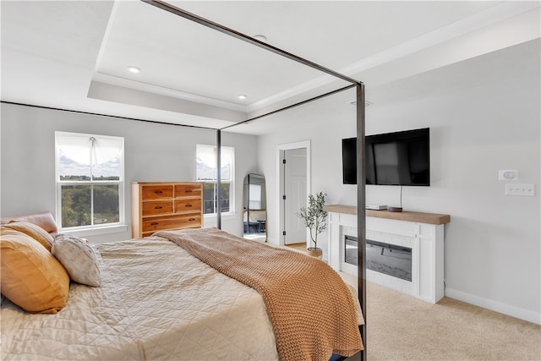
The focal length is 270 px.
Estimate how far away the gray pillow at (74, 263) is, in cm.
145.4
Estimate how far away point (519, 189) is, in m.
2.59
